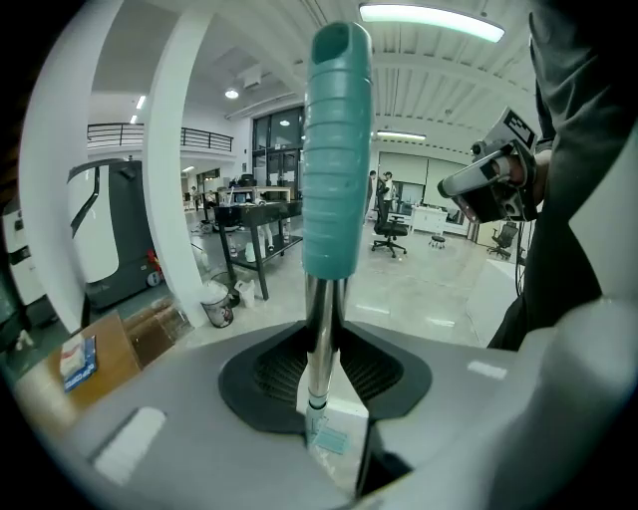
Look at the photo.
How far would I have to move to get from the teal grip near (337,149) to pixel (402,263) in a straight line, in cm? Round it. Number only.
248
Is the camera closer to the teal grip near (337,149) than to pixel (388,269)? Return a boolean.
True
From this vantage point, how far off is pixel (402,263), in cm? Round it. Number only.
219
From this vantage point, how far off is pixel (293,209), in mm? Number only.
1500
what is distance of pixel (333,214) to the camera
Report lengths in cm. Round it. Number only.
7
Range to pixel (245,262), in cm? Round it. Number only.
126
